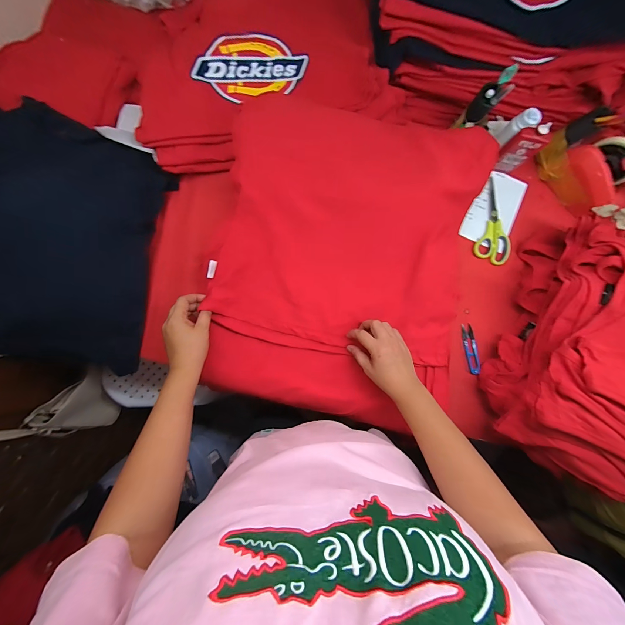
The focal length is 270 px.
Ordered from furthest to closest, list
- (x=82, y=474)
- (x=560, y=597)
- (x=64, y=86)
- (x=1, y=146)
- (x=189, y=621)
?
(x=82, y=474), (x=64, y=86), (x=1, y=146), (x=560, y=597), (x=189, y=621)

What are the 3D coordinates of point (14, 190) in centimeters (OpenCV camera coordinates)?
(-50.8, -20.8, 45.9)

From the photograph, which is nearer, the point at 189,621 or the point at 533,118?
the point at 189,621

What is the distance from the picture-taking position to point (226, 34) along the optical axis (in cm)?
54.9

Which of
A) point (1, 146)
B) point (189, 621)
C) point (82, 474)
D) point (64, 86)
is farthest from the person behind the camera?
point (82, 474)

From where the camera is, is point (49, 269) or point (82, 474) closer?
point (49, 269)

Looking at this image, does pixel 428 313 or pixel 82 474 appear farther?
pixel 82 474

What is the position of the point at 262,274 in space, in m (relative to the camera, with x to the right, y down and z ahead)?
(-0.098, -0.074, 0.533)

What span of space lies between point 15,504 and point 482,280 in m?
1.245

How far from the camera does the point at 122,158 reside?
0.528 m

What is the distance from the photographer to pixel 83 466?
850 millimetres

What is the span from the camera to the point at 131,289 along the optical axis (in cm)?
60.0

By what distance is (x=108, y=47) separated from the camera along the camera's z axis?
576 mm

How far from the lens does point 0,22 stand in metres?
0.599

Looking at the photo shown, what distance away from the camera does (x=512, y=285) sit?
568 mm

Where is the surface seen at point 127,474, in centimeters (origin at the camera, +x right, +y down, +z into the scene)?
(-23.9, 20.9, 34.8)

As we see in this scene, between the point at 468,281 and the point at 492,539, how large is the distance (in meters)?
0.439

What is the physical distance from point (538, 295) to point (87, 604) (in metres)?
0.744

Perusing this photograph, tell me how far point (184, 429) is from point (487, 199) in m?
0.735

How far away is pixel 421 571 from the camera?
19.0 cm

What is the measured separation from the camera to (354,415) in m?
0.544

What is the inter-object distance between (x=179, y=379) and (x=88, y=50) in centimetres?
72.5

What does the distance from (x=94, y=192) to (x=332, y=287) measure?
1.622 feet
